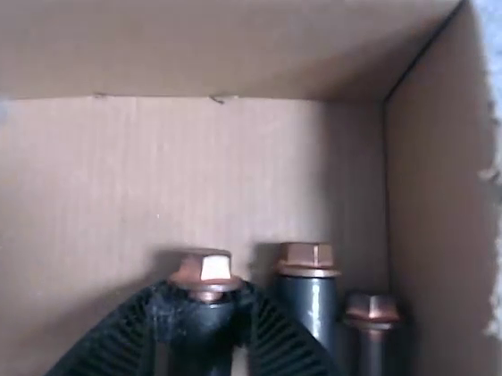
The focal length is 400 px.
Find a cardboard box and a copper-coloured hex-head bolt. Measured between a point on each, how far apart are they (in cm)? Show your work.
Cardboard box: at (354, 140), depth ≈ 13.3 cm
Copper-coloured hex-head bolt: at (302, 259), depth ≈ 11.7 cm
Offset across the image ≈ 4.2 cm
Depth offset = 13.3 - 11.7 = 1.6 cm
Total distance = sqrt(offset across the image^2 + depth offset^2) = sqrt(4.2^2 + 1.6^2) = 4.5 cm
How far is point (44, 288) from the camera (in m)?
0.131
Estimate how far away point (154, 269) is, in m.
0.130
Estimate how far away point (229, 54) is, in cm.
11.6
